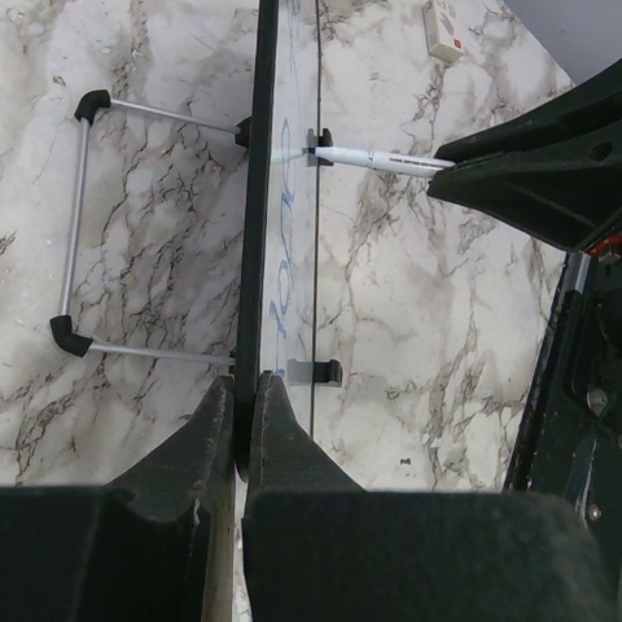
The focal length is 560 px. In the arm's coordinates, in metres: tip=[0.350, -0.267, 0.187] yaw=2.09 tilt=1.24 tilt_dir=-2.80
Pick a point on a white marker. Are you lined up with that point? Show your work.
White marker: at (394, 162)
Going straight down, the gripper lands at: (109, 447)
Error right in the image ≈ 0.105 m
Error up in the image ≈ 0.135 m
Image right, in the arm's axes = (cos(yaw), sin(yaw)) = (cos(2.09), sin(2.09)) = (-0.496, 0.868)
Image up, in the arm's axes = (-sin(yaw), cos(yaw)) = (-0.868, -0.496)
Move = error right × image right + error up × image up = 0.105 × (-0.496, 0.868) + 0.135 × (-0.868, -0.496) = (-0.169, 0.024) m
New position = tip + move = (0.350, -0.267) + (-0.169, 0.024) = (0.181, -0.243) m
Length of the move = √((-0.169)² + 0.024²) = 0.171 m
Lined up (within 0.02 m)? 0.171 ≥ 0.02, so no
